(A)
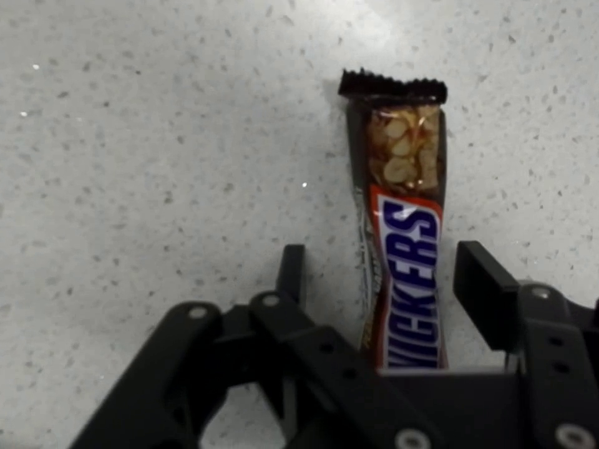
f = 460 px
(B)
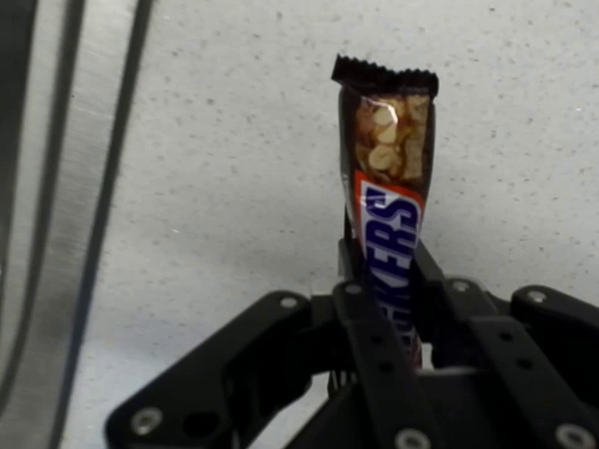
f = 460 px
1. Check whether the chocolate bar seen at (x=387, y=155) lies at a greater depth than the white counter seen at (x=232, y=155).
nope
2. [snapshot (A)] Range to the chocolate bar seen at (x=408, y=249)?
14 cm
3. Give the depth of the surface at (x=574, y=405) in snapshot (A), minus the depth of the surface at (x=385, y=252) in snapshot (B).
-7 cm
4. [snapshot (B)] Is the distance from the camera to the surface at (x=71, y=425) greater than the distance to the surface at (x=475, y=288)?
yep
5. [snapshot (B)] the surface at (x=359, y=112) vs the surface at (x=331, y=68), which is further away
the surface at (x=331, y=68)
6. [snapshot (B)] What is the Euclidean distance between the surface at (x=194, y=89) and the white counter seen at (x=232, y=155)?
4 cm
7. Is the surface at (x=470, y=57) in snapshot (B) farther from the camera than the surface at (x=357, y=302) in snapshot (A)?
yep
